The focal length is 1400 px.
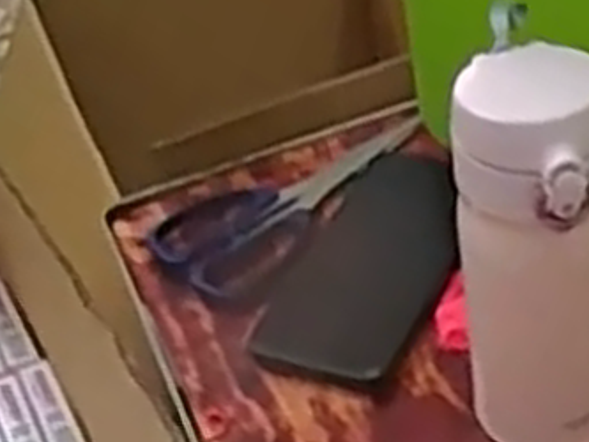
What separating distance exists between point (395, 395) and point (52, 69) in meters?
0.577

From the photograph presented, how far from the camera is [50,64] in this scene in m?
1.164

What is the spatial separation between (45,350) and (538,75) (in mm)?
452

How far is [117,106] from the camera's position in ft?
3.840

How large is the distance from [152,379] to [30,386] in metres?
0.198

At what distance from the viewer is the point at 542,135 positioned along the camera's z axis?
51.6 cm

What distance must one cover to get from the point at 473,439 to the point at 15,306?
1.257 feet

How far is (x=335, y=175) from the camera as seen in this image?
0.803 metres

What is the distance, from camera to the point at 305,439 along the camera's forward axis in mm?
671

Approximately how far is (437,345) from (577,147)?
7.71 inches

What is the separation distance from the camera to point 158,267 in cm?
76.8

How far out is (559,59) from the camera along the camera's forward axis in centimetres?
54.1

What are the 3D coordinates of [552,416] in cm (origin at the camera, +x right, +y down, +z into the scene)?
(11.4, 8.6, 61.2)

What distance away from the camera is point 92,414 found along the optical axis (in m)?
0.844

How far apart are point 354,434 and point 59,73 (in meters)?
0.578

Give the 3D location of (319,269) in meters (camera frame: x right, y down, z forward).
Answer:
(0.013, 0.026, 0.742)

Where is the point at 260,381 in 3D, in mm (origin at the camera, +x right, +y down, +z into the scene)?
(-16, 79, 700)

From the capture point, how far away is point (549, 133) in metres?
0.516
